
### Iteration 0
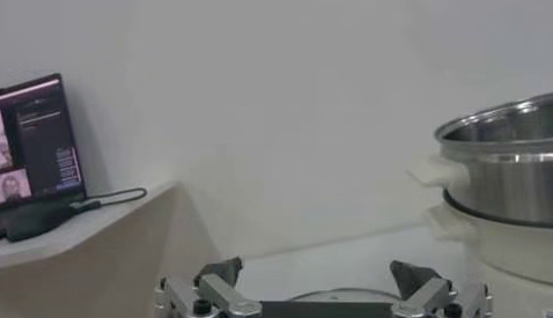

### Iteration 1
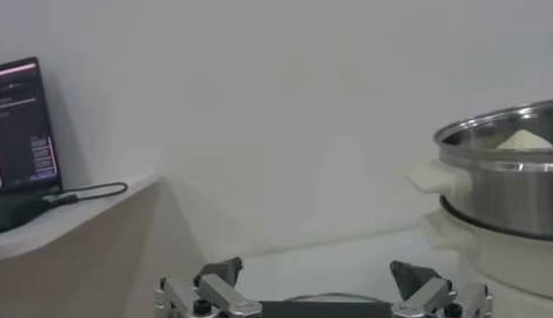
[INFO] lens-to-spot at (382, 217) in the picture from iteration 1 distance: 71.3 centimeters
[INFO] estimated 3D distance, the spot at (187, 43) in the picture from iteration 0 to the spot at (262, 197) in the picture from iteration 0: 32.7 centimeters
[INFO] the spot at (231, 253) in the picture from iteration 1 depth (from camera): 77.0 centimeters
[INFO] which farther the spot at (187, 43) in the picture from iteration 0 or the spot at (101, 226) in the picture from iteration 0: the spot at (187, 43) in the picture from iteration 0
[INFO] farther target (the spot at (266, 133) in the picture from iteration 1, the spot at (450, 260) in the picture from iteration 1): the spot at (266, 133) in the picture from iteration 1
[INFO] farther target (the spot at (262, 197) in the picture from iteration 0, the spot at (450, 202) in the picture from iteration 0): the spot at (262, 197) in the picture from iteration 0
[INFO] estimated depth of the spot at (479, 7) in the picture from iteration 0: 64.3 centimeters
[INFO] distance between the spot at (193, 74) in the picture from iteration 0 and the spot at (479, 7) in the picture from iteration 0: 53.1 centimeters
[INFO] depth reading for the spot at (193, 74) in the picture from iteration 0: 75.0 centimeters
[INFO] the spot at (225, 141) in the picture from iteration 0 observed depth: 76.2 centimeters
